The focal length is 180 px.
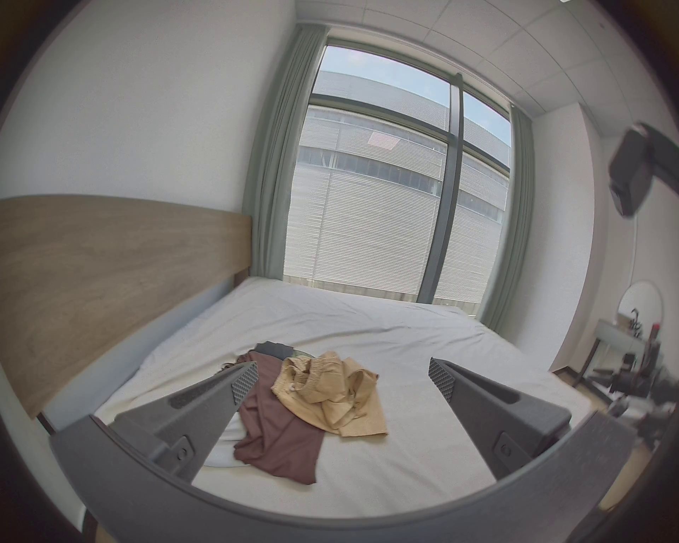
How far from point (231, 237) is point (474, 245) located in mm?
2113

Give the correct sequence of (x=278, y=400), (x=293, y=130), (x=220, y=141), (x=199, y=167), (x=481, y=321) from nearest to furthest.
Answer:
(x=278, y=400) < (x=199, y=167) < (x=220, y=141) < (x=293, y=130) < (x=481, y=321)

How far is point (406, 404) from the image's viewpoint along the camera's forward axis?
0.49m

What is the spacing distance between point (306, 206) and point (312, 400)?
4.522ft

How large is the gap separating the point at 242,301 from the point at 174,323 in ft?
1.33

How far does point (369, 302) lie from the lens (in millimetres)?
1388

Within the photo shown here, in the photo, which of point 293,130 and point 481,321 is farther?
point 481,321

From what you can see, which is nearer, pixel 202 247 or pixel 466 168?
pixel 202 247

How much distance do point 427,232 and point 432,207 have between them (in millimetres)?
245

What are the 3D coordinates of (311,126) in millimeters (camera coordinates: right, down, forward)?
(-239, -1265, 1332)

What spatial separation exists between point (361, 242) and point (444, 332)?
0.96 metres

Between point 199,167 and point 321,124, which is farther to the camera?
point 321,124

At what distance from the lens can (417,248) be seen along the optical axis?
5.360ft

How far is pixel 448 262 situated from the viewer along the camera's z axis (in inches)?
62.59

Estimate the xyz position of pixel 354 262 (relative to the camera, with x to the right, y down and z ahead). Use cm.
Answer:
(14.0, -8.1, 159.1)

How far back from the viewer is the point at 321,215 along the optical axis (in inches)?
58.38

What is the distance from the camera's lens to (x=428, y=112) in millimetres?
1358

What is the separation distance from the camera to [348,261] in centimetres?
158.2

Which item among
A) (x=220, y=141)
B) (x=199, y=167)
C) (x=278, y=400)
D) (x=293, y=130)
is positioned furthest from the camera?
(x=293, y=130)

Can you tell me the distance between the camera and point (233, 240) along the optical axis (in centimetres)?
104.5

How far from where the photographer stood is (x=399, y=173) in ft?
4.85

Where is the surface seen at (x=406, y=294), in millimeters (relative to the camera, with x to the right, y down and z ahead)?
(658, 222, 1712)

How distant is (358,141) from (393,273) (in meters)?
1.22
